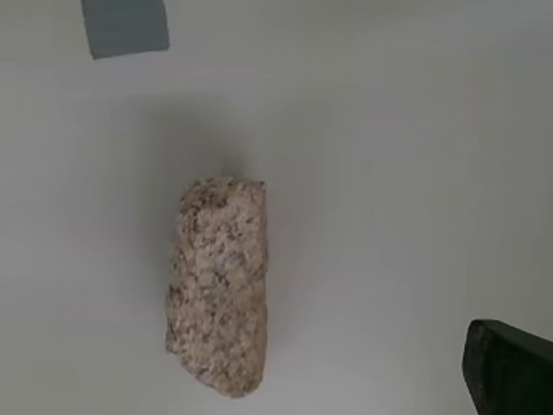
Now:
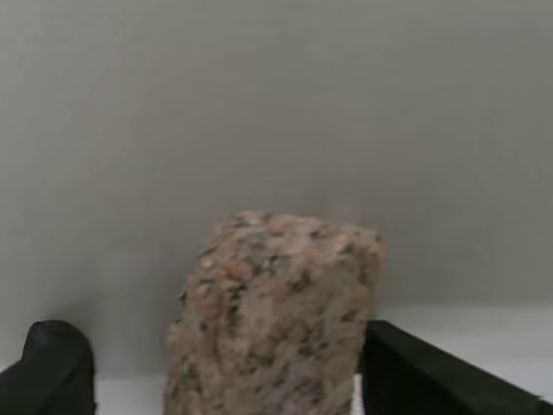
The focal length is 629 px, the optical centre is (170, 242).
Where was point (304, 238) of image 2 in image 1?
[225, 186]
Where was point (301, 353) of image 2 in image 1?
[229, 237]
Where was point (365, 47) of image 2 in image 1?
[259, 84]
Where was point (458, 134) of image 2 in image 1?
[317, 124]
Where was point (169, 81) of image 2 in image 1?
[157, 114]
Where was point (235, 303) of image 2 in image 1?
[195, 217]
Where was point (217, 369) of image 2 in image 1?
[191, 248]
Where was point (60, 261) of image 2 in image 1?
[108, 219]
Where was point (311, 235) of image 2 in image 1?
[228, 184]
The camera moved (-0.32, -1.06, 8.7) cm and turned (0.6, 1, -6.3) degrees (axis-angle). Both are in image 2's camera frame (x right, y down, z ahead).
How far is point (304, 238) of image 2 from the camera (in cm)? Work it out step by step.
In image 1: (225, 186)
Lens distortion: small
With the camera's turn undone = (225, 186) rotated by (-0.6, -1, 6.3) degrees = (219, 198)
Disparity in x = 219 - 304 = -85 px
Pixels from centre = 219 - 170 = 49 px
Depth = (focal length * move right - pixels from centre * move ahead) / disparity = (629 * (-0.32) - 49 * 8.7) / (-85) = (-201.28 - 426.3) / (-85) = -627.58 / (-85) = 7.4 cm
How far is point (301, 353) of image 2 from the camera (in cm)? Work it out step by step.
In image 1: (229, 237)
Lens distortion: small
With the camera's turn undone = (229, 237) rotated by (-0.6, -1, 6.3) degrees = (218, 249)
Disparity in y = 249 - 353 = -104 px
Pixels from centre = 249 - 242 = 7 px
Depth = (focal length * move down - pixels from centre * move ahead) / disparity = (629 * (-1.06) - 7 * 8.7) / (-104) = (-666.74 - 60.9) / (-104) = -727.64 / (-104) = 7.0 cm
